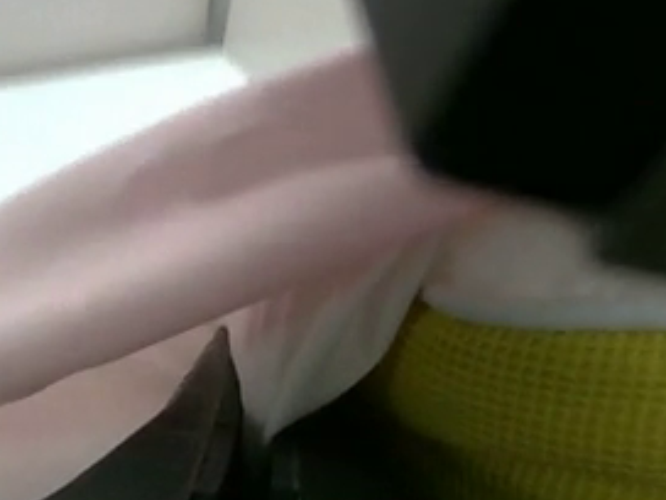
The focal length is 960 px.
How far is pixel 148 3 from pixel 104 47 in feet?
0.20

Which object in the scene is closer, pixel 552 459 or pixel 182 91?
pixel 552 459

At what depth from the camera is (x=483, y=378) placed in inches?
4.19

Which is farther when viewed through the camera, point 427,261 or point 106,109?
point 106,109

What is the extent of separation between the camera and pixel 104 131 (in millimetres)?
793

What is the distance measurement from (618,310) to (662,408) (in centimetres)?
1.1

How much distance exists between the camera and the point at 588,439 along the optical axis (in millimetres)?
103

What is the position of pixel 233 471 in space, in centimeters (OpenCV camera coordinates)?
(-1.0, 2.2, 9.7)

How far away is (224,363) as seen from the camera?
0.12m

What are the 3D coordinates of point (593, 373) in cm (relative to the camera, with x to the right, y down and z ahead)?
(2.7, 1.3, 10.2)

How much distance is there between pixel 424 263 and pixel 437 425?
0.02 m

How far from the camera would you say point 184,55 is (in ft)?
3.05

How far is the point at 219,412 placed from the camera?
104mm

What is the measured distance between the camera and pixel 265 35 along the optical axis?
0.90m

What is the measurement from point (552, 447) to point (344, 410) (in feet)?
0.08

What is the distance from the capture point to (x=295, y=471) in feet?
0.29
